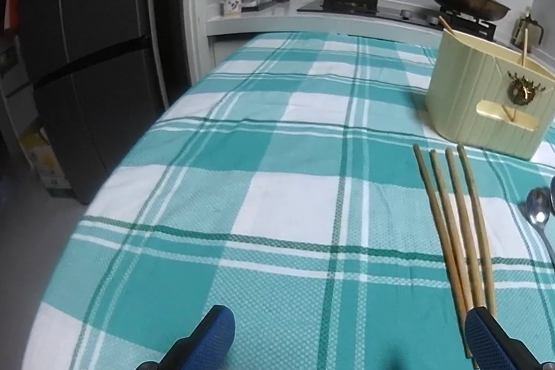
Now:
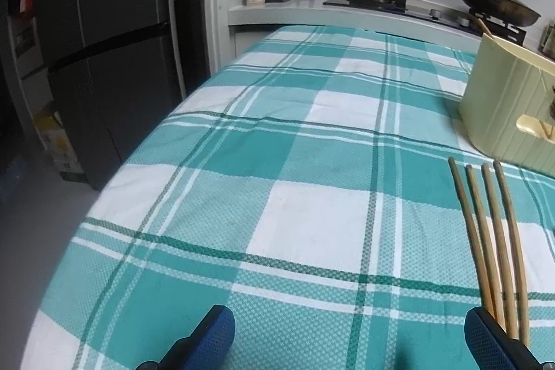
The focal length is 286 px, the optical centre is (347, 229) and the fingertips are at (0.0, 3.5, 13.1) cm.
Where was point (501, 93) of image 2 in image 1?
[459, 82]
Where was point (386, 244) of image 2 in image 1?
[354, 220]
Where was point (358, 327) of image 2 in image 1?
[331, 290]
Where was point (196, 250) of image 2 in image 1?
[187, 234]
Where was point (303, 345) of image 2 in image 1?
[282, 307]
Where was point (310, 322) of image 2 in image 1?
[288, 287]
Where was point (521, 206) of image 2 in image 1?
[484, 183]
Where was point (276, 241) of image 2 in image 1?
[257, 223]
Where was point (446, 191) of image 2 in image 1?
[411, 173]
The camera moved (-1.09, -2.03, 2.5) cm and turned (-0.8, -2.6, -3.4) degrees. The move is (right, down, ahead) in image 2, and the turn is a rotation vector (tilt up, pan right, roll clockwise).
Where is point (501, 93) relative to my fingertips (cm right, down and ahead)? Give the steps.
Same point in image 1: (459, 82)
Lens distortion: too large to triangulate
Estimated depth ≈ 24.1 cm
Right of the camera ≈ 16.0 cm
Down from the camera ≈ -14.2 cm
From the fingertips = (right, down, depth) − fingertips = (16.0, -14.2, 24.1) − (0.0, 3.5, 13.1) = (16.0, -17.7, 11.0) cm
If I closed now, would that point be between the fingertips? no
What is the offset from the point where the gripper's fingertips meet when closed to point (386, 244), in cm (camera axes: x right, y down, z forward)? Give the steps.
Same point in image 1: (354, 220)
Lens distortion: small
Without the rotation = (354, 220) rotated by (0.8, 2.6, 3.4) degrees = (368, 217)
Parallax in y = 217 − 244 = -27 px
Pixels from centre = 217 − 229 = -12 px
Depth = (focal length × move down − pixels from centre × move ahead) ÷ parallax = (286 × (-2.03) − (-12) × 2.5) ÷ (-27) = (-580.58 − (-30)) ÷ (-27) = -550.58 ÷ (-27) = 20.4 cm
Right of the camera = (x − centre x) × depth ÷ focal length = (386 − 347) × 20.4 ÷ 286 = 2.8 cm
Down from the camera = (y − centre y) × depth ÷ focal length = (244 − 229) × 20.4 ÷ 286 = 1.1 cm
From the fingertips = (right, down, depth) − fingertips = (2.8, 1.1, 20.4) − (0.0, 3.5, 13.1) = (2.8, -2.4, 7.3) cm
If I closed now, would that point be between the fingertips? no
